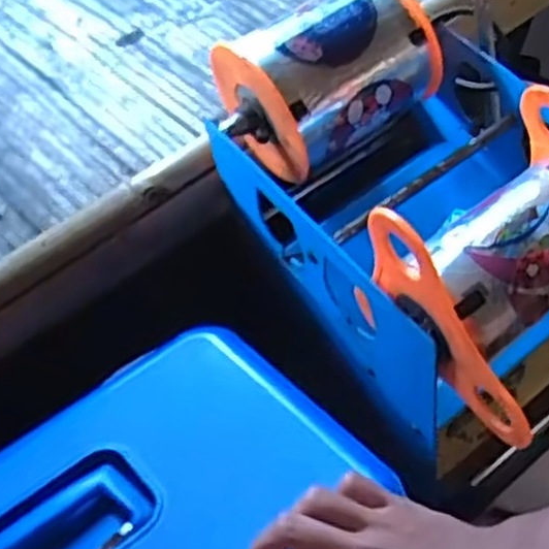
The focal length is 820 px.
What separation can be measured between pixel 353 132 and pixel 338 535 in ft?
1.012

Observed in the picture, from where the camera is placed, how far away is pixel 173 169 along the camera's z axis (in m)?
0.679

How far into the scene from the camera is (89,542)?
0.552m

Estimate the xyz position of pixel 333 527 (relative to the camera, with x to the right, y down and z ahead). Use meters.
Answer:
(0.034, 0.137, 0.455)

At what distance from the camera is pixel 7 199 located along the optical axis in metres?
0.702

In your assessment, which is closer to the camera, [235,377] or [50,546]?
[50,546]

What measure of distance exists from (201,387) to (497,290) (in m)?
0.238

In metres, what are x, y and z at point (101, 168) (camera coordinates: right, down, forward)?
(-0.138, -0.088, 0.713)

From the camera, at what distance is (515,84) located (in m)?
0.616

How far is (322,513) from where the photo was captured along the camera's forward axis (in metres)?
0.461

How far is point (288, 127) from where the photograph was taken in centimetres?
59.9

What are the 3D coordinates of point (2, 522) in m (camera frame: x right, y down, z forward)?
(-0.166, 0.155, 0.566)

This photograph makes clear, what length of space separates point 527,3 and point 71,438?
0.604 metres

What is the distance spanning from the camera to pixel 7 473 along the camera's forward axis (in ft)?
1.956

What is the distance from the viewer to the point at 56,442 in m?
0.607

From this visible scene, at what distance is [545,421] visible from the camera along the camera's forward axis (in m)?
0.802

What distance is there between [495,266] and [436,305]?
0.044 meters

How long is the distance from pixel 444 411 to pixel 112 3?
544 mm

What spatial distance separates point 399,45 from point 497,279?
229mm
